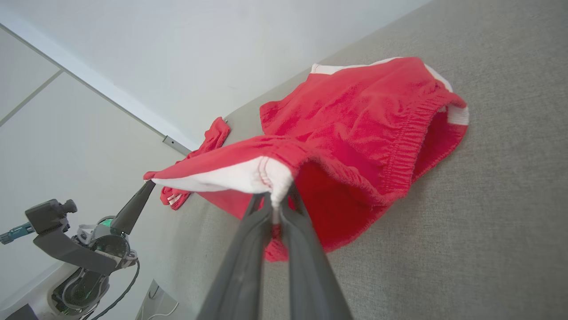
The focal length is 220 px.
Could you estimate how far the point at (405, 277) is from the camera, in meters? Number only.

0.128

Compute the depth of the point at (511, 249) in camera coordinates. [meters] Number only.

0.099

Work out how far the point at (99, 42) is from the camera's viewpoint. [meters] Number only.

0.708

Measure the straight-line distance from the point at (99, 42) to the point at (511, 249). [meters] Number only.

1.047

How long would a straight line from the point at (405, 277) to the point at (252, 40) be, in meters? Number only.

0.665

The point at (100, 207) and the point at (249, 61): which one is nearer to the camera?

point at (249, 61)

